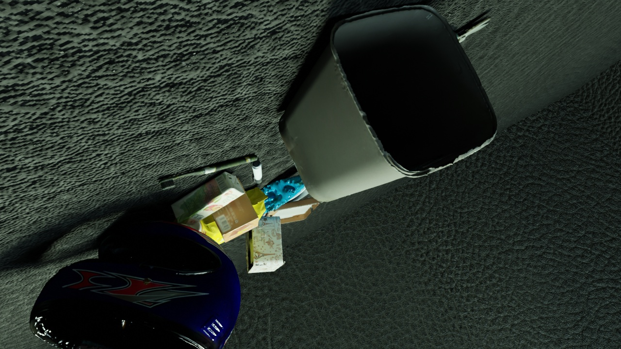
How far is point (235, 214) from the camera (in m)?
0.852
